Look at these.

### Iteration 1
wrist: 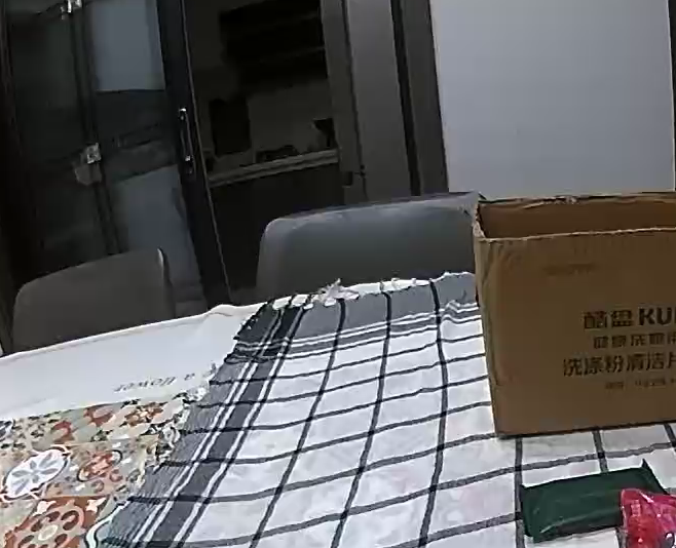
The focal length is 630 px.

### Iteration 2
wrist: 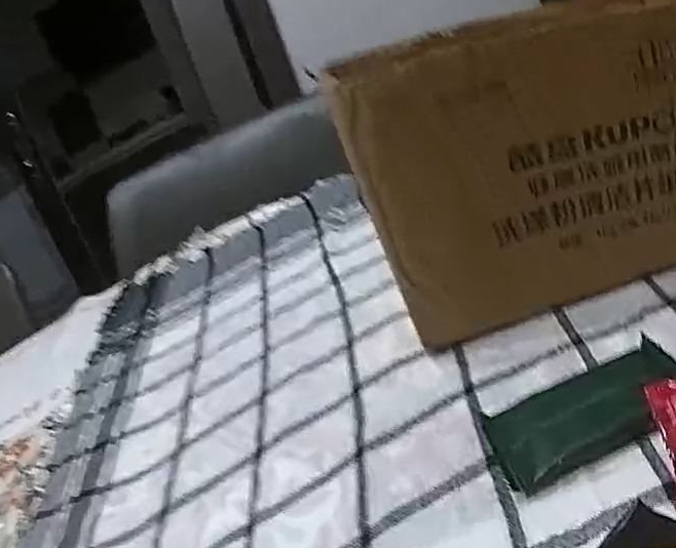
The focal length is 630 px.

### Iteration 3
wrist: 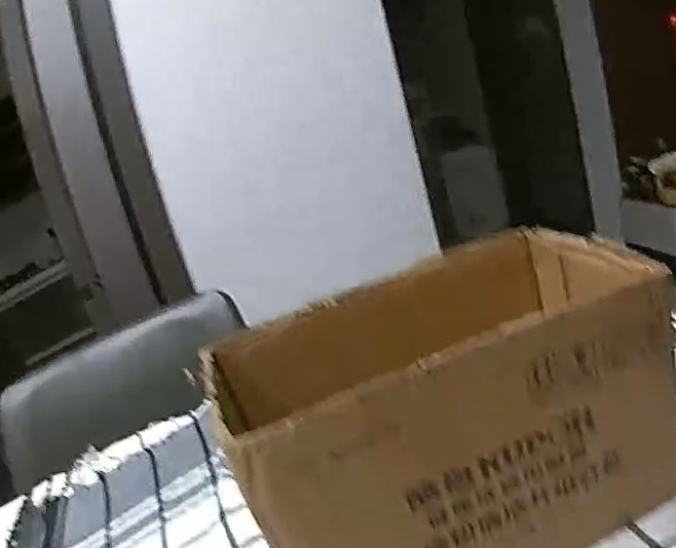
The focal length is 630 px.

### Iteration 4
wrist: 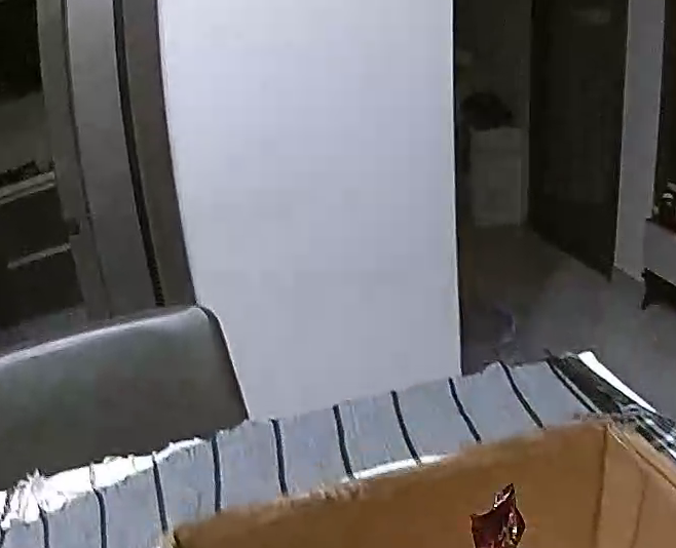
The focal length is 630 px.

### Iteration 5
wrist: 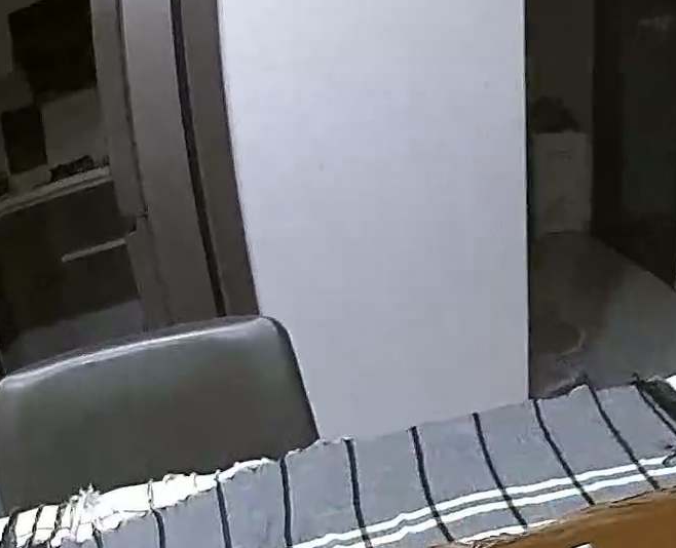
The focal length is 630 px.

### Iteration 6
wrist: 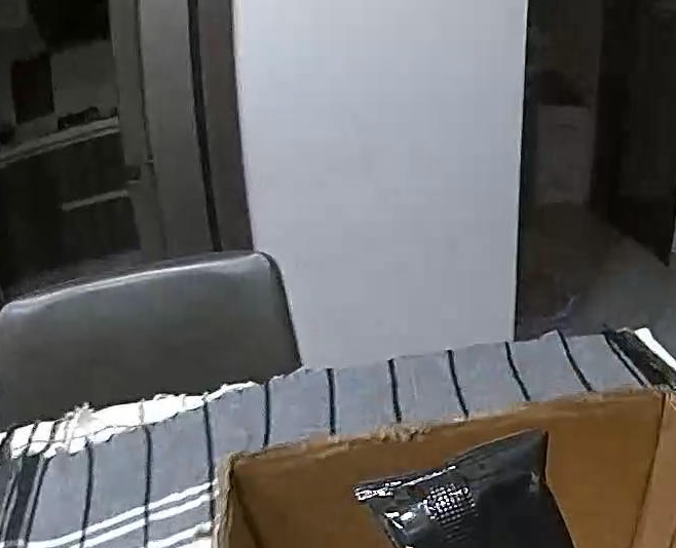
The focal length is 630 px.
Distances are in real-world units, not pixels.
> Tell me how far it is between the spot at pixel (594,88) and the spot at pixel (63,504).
Around 343.4 centimeters.
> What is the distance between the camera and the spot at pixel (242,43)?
Around 123.3 centimeters.
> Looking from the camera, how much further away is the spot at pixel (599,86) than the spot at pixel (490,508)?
Around 309.8 centimeters.
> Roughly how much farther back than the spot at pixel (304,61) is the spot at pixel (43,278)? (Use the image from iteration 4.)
Around 184.9 centimeters.
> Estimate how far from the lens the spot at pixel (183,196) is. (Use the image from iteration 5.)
Around 137.1 centimeters.
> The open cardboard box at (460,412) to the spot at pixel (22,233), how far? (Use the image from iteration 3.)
Around 374.9 centimeters.
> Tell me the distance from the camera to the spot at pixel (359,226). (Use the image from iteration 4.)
Around 139.0 centimeters.
